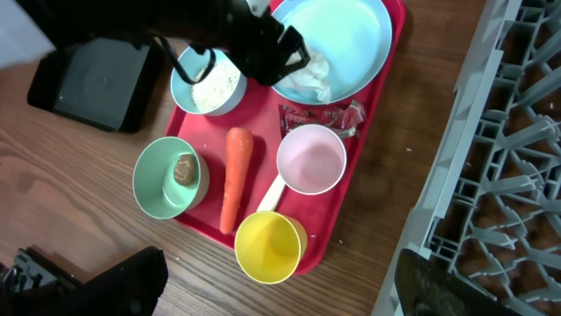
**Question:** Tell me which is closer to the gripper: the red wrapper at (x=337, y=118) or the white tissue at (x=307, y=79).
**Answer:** The red wrapper

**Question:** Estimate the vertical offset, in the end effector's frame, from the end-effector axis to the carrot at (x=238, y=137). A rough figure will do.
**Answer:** Down by 6cm

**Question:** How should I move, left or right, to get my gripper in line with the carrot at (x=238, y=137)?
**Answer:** Left

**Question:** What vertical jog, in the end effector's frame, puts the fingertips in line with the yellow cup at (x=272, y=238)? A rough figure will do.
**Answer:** Down by 18cm

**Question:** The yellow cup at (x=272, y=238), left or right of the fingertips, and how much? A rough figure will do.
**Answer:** Left by 1cm

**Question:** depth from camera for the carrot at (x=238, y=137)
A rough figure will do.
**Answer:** 39cm

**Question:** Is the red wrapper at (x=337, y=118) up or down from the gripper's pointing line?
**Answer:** Down

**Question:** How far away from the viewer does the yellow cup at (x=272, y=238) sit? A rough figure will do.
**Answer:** 38cm

